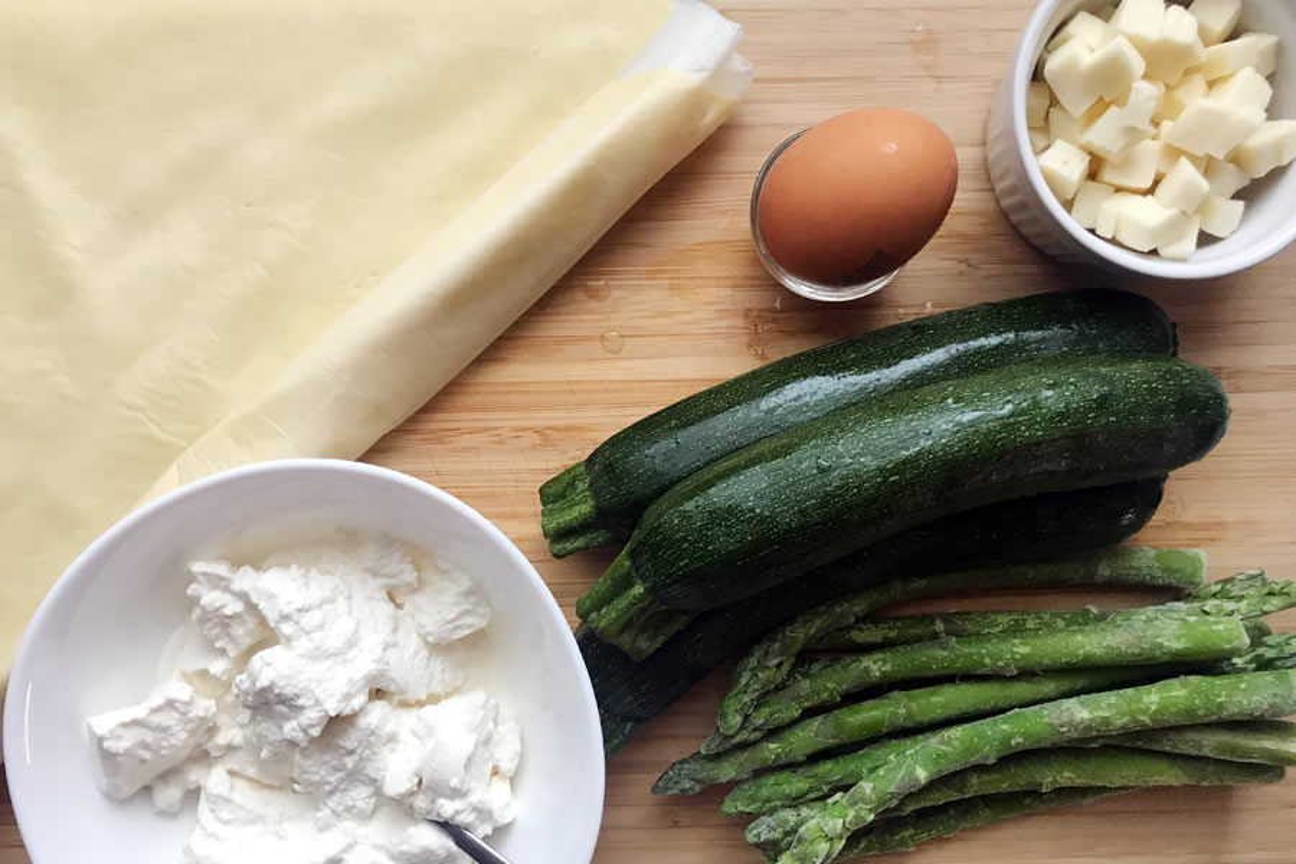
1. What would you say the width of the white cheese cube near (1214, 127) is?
0.6 inches
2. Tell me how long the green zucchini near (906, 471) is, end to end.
7.1 inches
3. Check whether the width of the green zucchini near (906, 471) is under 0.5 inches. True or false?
False
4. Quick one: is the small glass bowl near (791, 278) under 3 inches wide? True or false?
True
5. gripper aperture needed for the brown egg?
1.7 inches
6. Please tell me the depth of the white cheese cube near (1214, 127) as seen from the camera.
13.4 inches
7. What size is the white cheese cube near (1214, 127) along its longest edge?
1.1 inches
